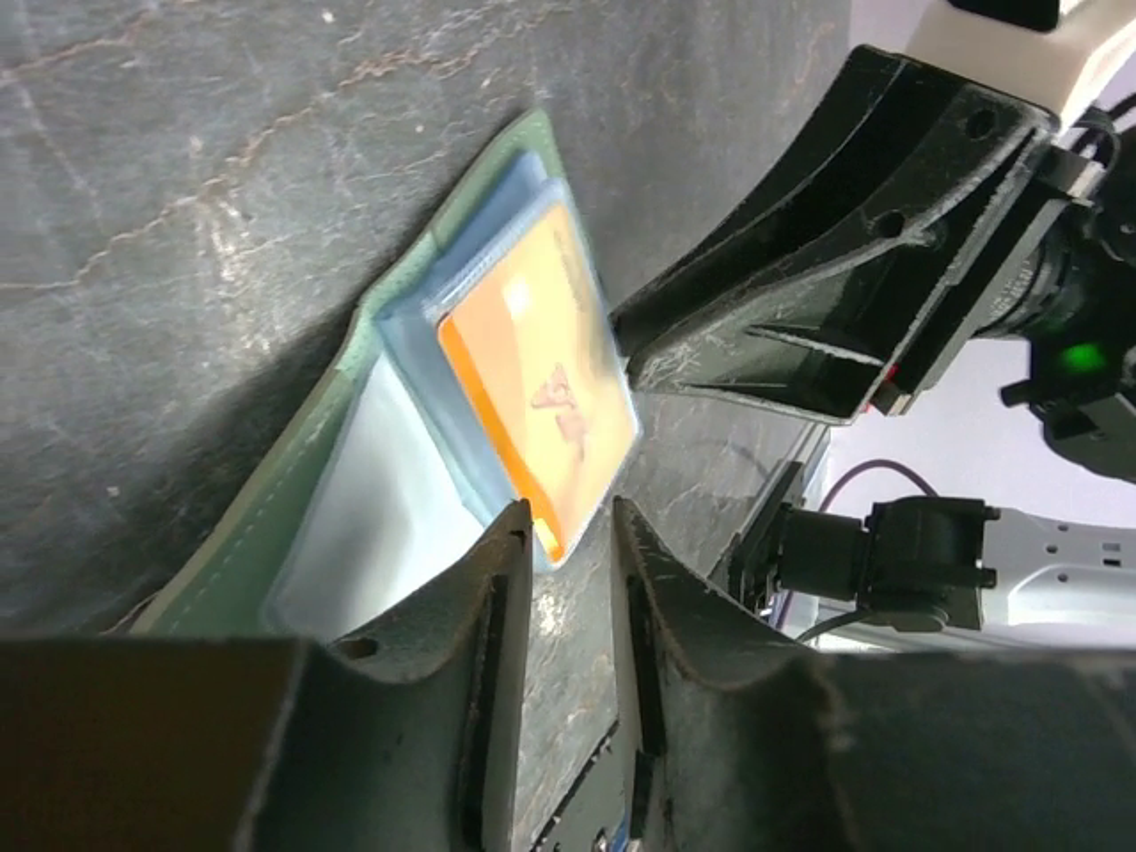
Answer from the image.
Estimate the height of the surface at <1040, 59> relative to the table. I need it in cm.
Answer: 12.3
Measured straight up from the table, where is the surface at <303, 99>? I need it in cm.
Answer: 0.0
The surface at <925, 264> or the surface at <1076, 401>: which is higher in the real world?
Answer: surface at <1076, 401>
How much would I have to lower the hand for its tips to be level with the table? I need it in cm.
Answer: 4.1
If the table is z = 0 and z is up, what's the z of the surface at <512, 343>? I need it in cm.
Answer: 1.7
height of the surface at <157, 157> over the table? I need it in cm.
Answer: 0.0
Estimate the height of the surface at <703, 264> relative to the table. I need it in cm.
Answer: 4.0
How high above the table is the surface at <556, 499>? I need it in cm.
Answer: 1.7
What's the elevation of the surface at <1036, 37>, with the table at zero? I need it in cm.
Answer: 12.1
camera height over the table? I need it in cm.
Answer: 10.8
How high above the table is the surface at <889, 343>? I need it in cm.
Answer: 9.3
